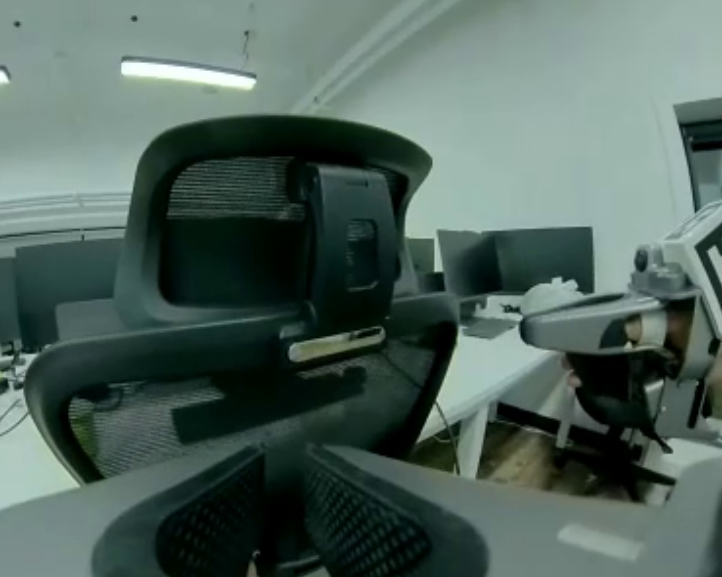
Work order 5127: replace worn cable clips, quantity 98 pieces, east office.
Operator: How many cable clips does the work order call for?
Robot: The work order calls for 98 cable clips.
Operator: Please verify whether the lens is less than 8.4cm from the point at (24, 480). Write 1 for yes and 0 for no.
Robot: 0
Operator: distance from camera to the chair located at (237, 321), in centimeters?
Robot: 21.0cm
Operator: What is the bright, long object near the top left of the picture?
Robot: It is a ceiling light that is switched on.
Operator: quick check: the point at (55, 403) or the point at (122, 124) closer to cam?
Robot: The point at (55, 403)
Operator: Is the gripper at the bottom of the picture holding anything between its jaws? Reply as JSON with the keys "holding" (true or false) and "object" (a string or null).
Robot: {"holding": false, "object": null}
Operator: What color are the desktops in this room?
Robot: White
